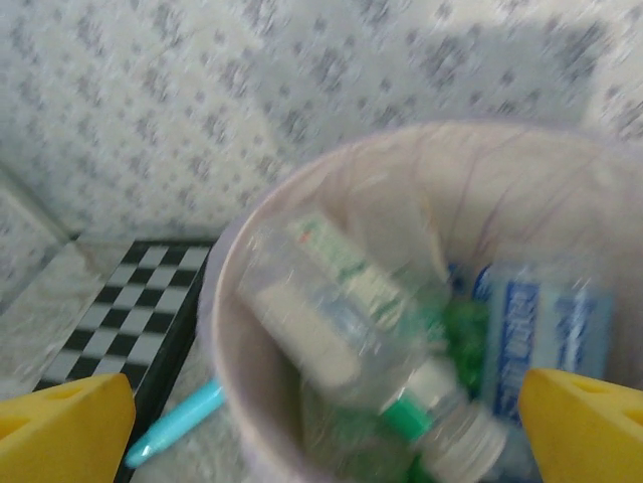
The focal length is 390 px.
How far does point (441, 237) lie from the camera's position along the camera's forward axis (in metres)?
0.352

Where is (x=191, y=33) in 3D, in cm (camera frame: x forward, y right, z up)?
(42.3, -14.3, 22.6)

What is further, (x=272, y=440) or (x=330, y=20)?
(x=330, y=20)

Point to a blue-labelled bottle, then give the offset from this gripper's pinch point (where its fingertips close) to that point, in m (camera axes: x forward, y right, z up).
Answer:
(548, 332), offset (0.106, 0.114, -0.011)

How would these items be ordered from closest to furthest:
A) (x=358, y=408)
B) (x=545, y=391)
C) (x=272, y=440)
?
(x=545, y=391) → (x=272, y=440) → (x=358, y=408)

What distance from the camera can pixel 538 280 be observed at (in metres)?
0.208

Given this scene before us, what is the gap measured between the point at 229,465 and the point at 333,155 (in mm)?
374

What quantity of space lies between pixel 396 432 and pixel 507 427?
0.195 feet

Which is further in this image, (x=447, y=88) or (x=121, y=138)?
(x=121, y=138)

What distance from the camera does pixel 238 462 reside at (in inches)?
17.60

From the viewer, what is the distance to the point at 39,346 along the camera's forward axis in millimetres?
630

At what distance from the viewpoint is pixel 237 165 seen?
555 mm

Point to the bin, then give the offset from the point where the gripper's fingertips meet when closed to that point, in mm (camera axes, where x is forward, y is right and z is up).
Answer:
[227, 302], offset (140, -58, 0)

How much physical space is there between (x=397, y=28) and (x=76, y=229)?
0.784m

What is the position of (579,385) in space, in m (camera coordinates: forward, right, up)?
(0.080, 0.053, -0.030)

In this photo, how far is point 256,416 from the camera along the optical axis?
0.188 metres

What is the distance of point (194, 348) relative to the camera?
565 millimetres

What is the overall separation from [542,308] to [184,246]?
57.4 cm

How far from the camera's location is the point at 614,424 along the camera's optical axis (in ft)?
0.214

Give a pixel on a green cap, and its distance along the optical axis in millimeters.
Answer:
(407, 416), 192 millimeters
